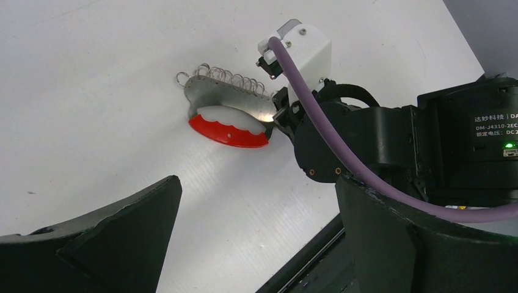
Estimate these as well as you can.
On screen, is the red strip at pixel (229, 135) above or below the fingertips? above
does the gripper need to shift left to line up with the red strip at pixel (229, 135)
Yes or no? yes
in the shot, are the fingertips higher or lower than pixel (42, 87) lower
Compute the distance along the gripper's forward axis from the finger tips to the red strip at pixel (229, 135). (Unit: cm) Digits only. 17.8
